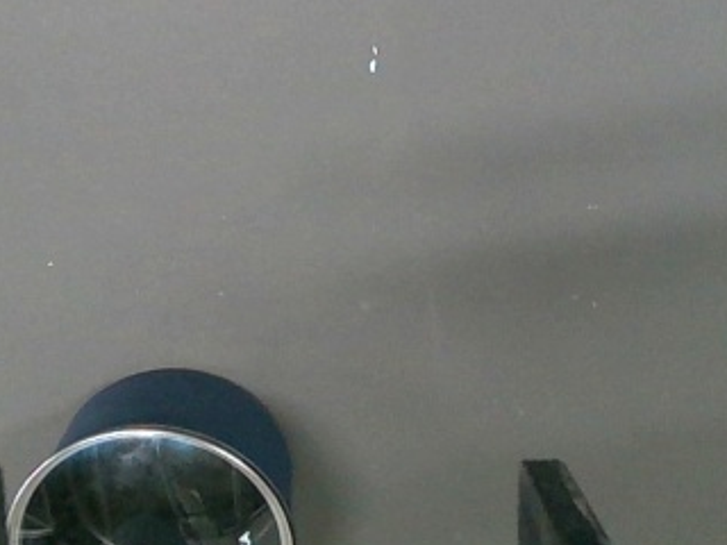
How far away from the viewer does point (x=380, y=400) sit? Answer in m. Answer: ~0.594 metres.
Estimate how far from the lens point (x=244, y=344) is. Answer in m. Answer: ~0.575 metres.
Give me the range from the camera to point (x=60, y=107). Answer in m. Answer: ~0.515 metres.
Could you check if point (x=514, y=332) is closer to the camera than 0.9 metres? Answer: Yes.
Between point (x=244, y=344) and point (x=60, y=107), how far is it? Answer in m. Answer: ~0.189 metres.
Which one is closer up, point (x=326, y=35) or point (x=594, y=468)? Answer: Point (x=326, y=35).
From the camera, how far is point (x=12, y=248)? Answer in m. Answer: ~0.545 metres.
